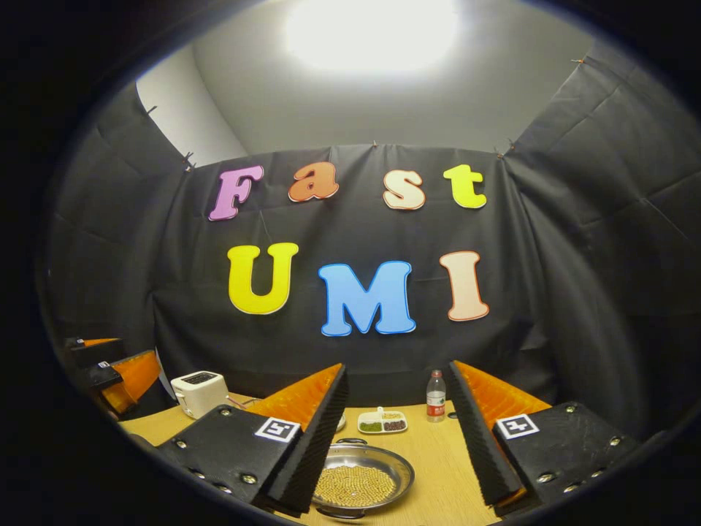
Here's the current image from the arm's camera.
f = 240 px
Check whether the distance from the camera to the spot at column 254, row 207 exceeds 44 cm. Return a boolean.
True
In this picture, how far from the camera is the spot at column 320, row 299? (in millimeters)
880 mm
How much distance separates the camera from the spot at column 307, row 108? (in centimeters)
183.4 cm
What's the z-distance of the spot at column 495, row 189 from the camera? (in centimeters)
91.1 cm
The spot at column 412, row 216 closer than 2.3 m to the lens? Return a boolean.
True
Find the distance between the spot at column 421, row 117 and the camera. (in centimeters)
179.5 cm
